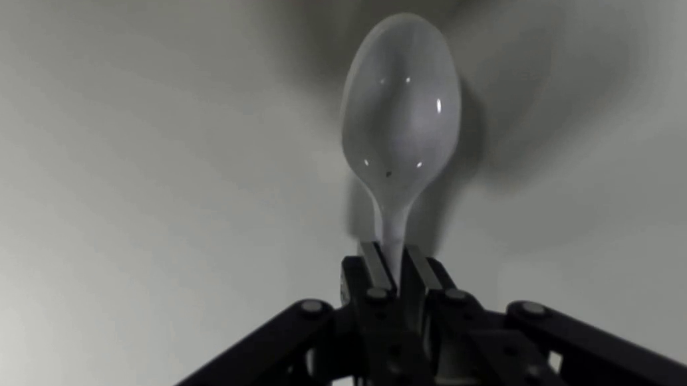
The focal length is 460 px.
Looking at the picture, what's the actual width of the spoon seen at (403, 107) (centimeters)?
about 4 cm

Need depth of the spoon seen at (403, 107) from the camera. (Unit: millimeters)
about 153 mm

